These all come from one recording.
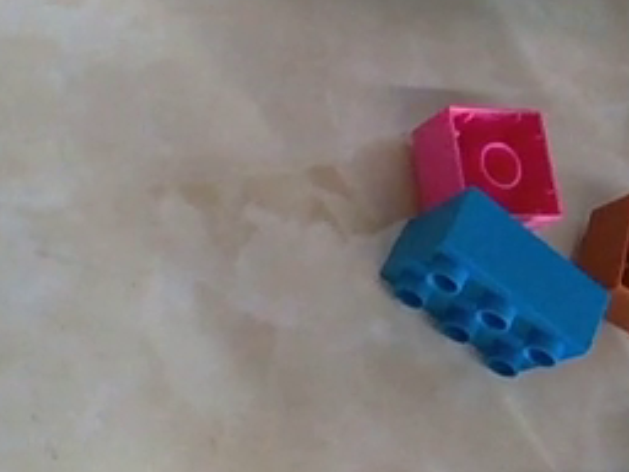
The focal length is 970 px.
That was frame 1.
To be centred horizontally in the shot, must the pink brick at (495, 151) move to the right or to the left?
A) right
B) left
B
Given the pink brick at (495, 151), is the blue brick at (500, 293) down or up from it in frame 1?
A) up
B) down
B
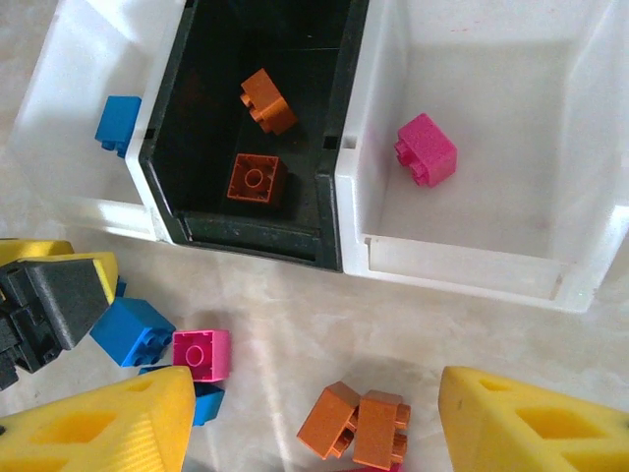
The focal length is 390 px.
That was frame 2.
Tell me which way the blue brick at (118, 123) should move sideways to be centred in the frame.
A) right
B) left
A
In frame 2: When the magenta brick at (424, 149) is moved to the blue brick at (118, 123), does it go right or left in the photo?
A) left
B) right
A
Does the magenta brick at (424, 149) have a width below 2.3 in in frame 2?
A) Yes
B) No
A
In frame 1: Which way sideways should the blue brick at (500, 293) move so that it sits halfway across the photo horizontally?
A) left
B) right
A
